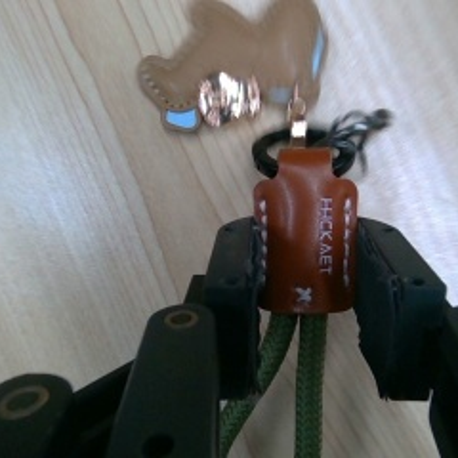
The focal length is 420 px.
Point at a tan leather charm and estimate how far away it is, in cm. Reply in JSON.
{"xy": [306, 201], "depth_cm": 8.8}
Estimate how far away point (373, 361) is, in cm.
8.4
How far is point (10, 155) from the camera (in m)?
0.13
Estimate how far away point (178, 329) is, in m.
0.07
